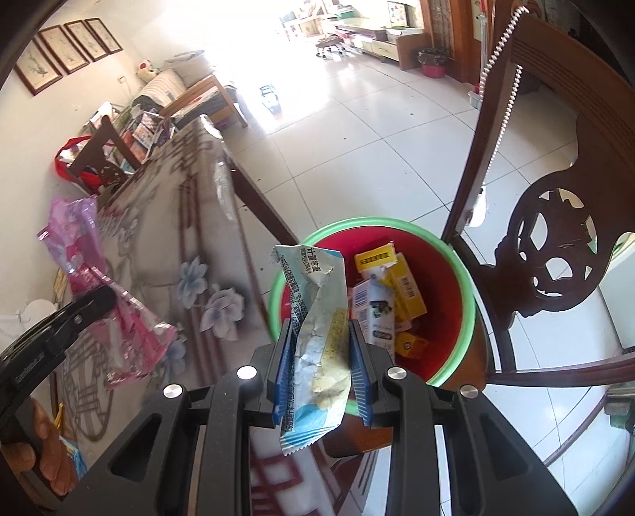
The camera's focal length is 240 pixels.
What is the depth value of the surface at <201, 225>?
11.9 inches

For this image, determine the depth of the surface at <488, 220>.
36.2 inches

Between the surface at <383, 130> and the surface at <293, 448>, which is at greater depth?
the surface at <383, 130>

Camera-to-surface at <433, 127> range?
48.0 inches

